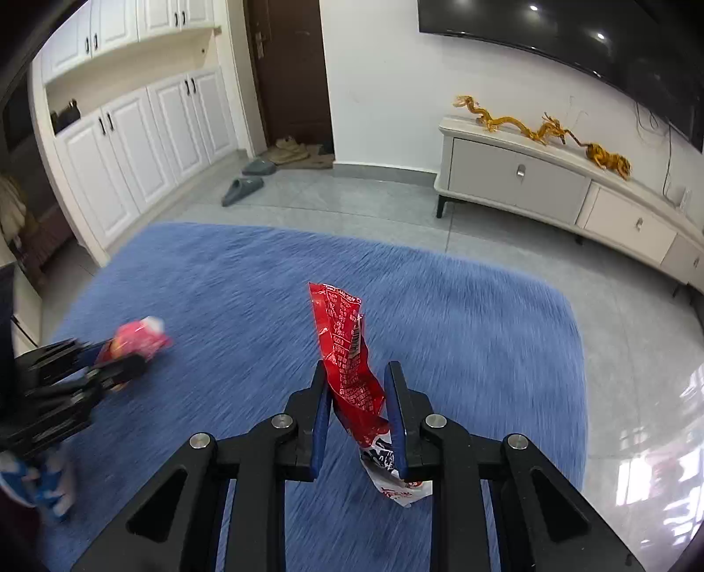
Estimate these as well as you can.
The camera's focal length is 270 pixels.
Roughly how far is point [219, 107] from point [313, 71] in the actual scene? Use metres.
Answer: Approximately 0.803 metres.
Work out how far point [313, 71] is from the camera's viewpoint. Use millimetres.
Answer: Its depth is about 1420 millimetres.
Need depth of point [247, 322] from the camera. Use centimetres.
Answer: It's about 19.2 centimetres away.
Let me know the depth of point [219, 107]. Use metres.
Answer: That's 1.547 metres.
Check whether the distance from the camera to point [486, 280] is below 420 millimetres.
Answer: yes
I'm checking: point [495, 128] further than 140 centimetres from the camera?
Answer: no
